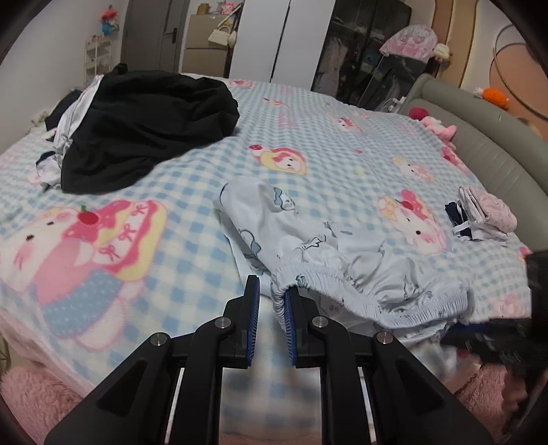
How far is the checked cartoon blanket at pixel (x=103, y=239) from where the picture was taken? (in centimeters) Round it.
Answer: 17
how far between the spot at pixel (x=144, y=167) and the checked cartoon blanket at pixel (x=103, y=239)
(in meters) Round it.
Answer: 0.16
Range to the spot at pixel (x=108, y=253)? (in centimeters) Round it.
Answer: 16
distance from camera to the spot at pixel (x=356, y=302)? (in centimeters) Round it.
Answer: 13
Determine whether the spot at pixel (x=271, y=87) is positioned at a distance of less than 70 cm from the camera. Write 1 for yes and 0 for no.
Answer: 0
